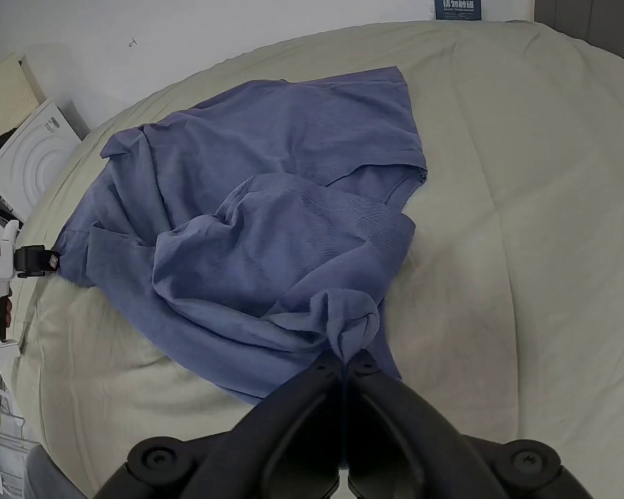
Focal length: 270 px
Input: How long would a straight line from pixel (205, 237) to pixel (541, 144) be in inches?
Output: Around 12.6 inches, point to point.
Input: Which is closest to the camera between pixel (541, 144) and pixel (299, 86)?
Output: Pixel (541, 144) is closer.
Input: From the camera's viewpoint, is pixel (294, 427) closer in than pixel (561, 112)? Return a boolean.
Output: true
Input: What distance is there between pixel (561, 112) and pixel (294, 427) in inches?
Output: 15.4 inches or so.
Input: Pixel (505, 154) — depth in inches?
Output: Roughly 7.4 inches.
